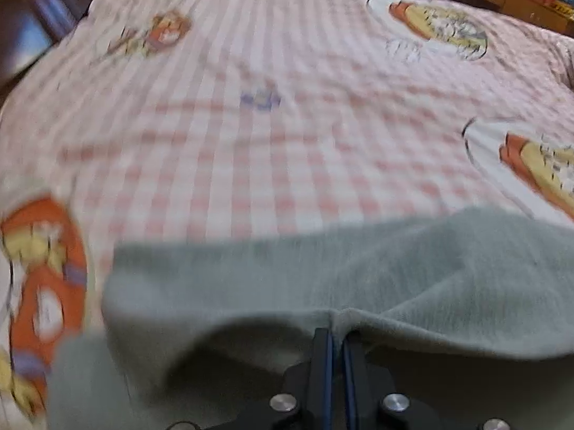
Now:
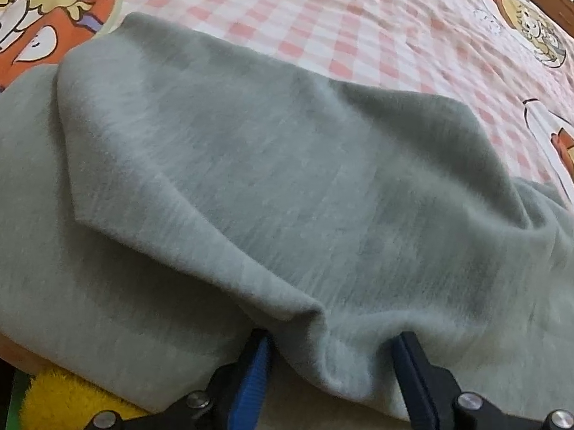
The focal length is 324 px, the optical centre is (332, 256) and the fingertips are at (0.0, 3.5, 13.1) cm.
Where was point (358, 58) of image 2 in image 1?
[297, 205]
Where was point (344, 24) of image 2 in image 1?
[274, 166]
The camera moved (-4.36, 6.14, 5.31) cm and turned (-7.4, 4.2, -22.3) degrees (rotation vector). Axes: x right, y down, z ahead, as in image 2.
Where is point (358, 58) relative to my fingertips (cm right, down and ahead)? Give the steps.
Match in image 1: (297, 205)
Lens distortion: too large to triangulate
Depth: about 21.1 cm
Right of the camera: about 1.9 cm
Down from the camera: about -15.0 cm
From the fingertips = (right, down, depth) - fingertips = (1.9, -15.0, 21.1) - (0.0, 3.5, 13.1) = (1.9, -18.5, 8.0) cm
Would the fingertips close on that exact spot? no
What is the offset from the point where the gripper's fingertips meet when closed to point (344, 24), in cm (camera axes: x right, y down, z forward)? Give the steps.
Match in image 1: (274, 166)
Lens distortion: too large to triangulate
Depth: about 23.3 cm
Right of the camera: about 1.1 cm
Down from the camera: about -20.5 cm
From the fingertips = (right, down, depth) - fingertips = (1.1, -20.5, 23.3) - (0.0, 3.5, 13.1) = (1.1, -24.0, 10.2) cm
Would the fingertips close on that exact spot? no
